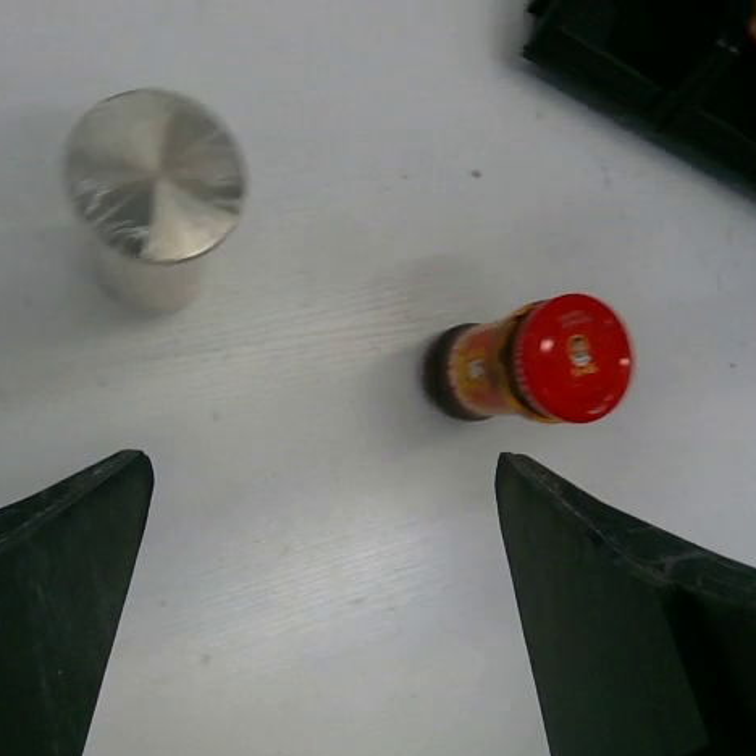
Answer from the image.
Question: The bottle @ (551,362) closer than 14 inches to the fingertips? Yes or no?
Answer: Yes.

Question: Am I to the right of the grey metal lid @ (152,162), meaning I should slide left? Yes or no?
Answer: Yes.

Question: How far in front of the tool tip does the grey metal lid @ (152,162) sit along the gripper's pointing direction, ignoring sideways offset?
Answer: About 5.5 inches.

